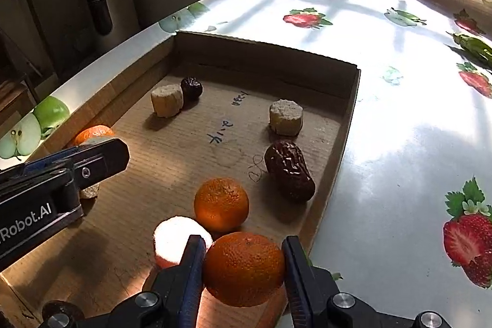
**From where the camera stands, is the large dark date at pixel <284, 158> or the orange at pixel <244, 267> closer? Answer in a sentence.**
Between the large dark date at pixel <284, 158> and the orange at pixel <244, 267>, the one more in the foreground is the orange.

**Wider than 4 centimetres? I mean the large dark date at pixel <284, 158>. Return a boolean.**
False

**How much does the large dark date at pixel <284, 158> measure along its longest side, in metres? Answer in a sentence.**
The maximum extent of the large dark date at pixel <284, 158> is roughly 0.043 metres.

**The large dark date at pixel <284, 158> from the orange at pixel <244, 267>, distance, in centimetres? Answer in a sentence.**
The orange at pixel <244, 267> lies at a distance from the large dark date at pixel <284, 158> of about 10.1 centimetres.

